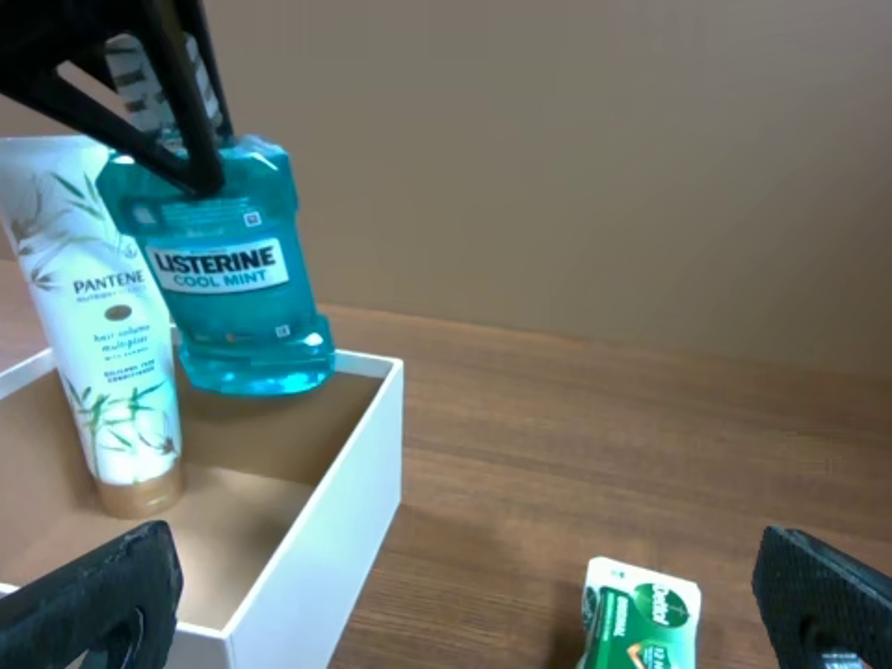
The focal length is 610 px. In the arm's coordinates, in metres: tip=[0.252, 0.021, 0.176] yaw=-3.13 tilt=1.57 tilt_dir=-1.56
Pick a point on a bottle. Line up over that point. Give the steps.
Bottle: at (229, 279)
Going straight down, the gripper lands: below the picture
Gap right in the picture ≈ -0.110 m
Gap up in the picture ≈ 0.178 m
Picture right, in the arm's axes = (cos(yaw), sin(yaw)) = (cos(-3.13), sin(-3.13)) = (-1.000, -0.012)
Picture up, in the arm's axes = (-sin(yaw), cos(yaw)) = (0.012, -1.000)
Move = gap right · picture right + gap up · picture up = -0.110 · (-1.000, -0.012) + 0.178 · (0.012, -1.000) = (0.112, -0.177) m
Target = tip + move = (0.252, 0.021) + (0.112, -0.177) = (0.364, -0.156) m
Distance to move = √(0.112² + (-0.177)²) = 0.209 m
Already lined up (within 0.02 m)? 0.209 ≥ 0.02, so no
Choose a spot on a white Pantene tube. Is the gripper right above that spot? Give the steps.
White Pantene tube: at (106, 335)
Going straight down, the gripper lands: below the picture
Gap right in the picture ≈ -0.187 m
Gap up in the picture ≈ 0.204 m
Picture right, in the arm's axes = (cos(yaw), sin(yaw)) = (cos(-3.13), sin(-3.13)) = (-1.000, -0.012)
Picture up, in the arm's axes = (-sin(yaw), cos(yaw)) = (0.012, -1.000)
Move = gap right · picture right + gap up · picture up = -0.187 · (-1.000, -0.012) + 0.204 · (0.012, -1.000) = (0.189, -0.202) m
Target = tip + move = (0.252, 0.021) + (0.189, -0.202) = (0.441, -0.181) m
Distance to move = √(0.189² + (-0.202)²) = 0.277 m
Lined up (within 0.02 m)? 0.277 ≥ 0.02, so no
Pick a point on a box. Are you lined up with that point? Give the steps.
Box: at (359, 502)
Going straight down, the gripper lands: below the picture
Gap right in the picture ≈ -0.048 m
Gap up in the picture ≈ 0.155 m
Picture right, in the arm's axes = (cos(yaw), sin(yaw)) = (cos(-3.13), sin(-3.13)) = (-1.000, -0.012)
Picture up, in the arm's axes = (-sin(yaw), cos(yaw)) = (0.012, -1.000)
Move = gap right · picture right + gap up · picture up = -0.048 · (-1.000, -0.012) + 0.155 · (0.012, -1.000) = (0.050, -0.154) m
Target = tip + move = (0.252, 0.021) + (0.050, -0.154) = (0.302, -0.133) m
Distance to move = √(0.050² + (-0.154)²) = 0.162 m
Lined up (within 0.02 m)? 0.162 ≥ 0.02, so no
